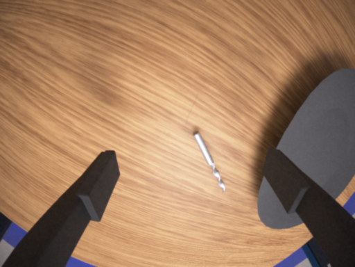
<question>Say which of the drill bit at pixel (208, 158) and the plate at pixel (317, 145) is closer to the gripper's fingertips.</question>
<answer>drill bit</answer>
